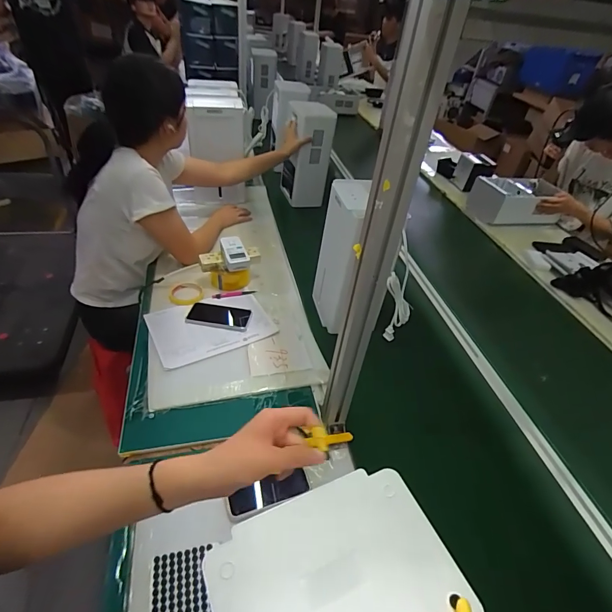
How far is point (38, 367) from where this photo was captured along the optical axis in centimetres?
159.6

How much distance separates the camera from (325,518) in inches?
13.38

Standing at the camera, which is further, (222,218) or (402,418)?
(222,218)

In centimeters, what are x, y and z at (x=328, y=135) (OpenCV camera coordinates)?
(8.4, -63.0, 142.4)

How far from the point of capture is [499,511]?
30.60 inches

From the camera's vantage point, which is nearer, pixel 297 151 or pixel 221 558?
pixel 221 558

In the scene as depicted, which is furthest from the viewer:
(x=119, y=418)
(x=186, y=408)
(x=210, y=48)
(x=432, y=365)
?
(x=210, y=48)

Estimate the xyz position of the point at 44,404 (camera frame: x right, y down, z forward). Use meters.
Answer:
(-1.078, 0.406, 1.592)

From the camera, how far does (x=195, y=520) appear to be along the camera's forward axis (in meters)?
0.651

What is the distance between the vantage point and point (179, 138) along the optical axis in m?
1.070

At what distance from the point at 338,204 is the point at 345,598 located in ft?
2.485

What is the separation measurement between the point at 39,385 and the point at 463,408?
5.350 feet

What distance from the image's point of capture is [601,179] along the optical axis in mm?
1588

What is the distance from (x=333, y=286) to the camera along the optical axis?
3.309 ft

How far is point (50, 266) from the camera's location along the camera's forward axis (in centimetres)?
218.2

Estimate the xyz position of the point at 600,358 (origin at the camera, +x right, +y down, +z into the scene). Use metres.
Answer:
(0.814, 0.145, 1.069)

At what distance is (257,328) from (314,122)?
83.5 centimetres

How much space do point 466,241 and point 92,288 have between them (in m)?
1.324

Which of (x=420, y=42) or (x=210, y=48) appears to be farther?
(x=210, y=48)

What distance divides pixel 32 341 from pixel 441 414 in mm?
1672

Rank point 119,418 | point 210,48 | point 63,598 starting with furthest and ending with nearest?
point 210,48
point 119,418
point 63,598

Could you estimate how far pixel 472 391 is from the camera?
0.912 metres

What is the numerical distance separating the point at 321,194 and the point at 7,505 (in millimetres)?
1435
